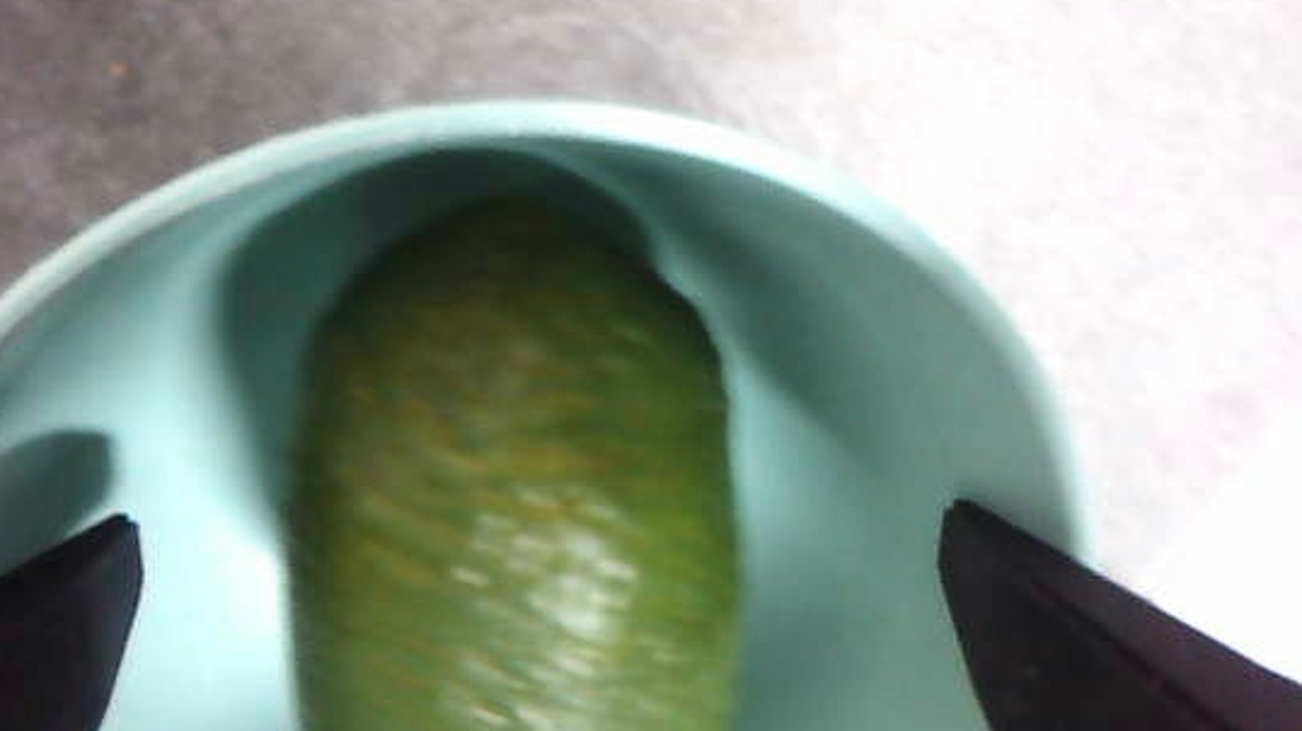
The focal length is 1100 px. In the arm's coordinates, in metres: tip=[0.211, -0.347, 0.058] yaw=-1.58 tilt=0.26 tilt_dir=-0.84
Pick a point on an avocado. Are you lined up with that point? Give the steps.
Avocado: pixel (516, 514)
Where the gripper would land: (554, 538)
Gap right in the image ≈ -0.005 m
Gap up in the image ≈ 0.007 m
Image right, in the arm's axes = (cos(yaw), sin(yaw)) = (cos(-1.58), sin(-1.58)) = (-0.009, -1.000)
Image up, in the arm's axes = (-sin(yaw), cos(yaw)) = (1.000, -0.009)
Move = gap right × image right + gap up × image up = -0.005 × (-0.009, -1.000) + 0.007 × (1.000, -0.009) = (0.007, 0.005) m
Target = tip + move = (0.211, -0.347) + (0.007, 0.005) = (0.218, -0.342) m
Length of the move = √(0.007² + 0.005²) = 0.009 m
Lined up (within 0.02 m)? 0.009 < 0.02, so yes
